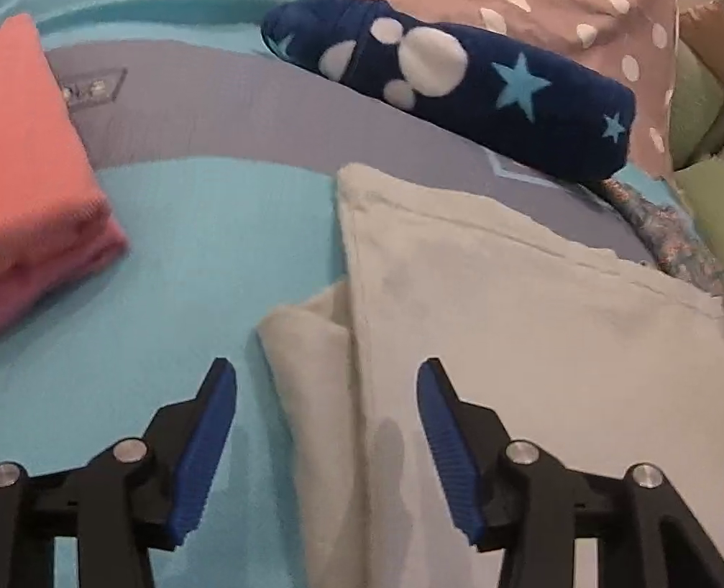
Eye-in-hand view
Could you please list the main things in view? In view are a folded coral cloth, a folded pale cloth, a navy patterned roll, a pink fabric with white spots, some green fabric or cushions, a bunched patterned fabric, a blue and grey fabric surface, and two black and blue gripper fingers.
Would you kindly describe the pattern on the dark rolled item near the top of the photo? It has light blue stars and whitish round spots on a navy background.
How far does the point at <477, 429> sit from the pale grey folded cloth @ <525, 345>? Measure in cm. 12.8 centimetres.
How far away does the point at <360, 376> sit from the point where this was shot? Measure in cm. 15.0 centimetres.
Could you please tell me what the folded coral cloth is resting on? The folded coral cloth is resting on a blue and grey fabric surface.
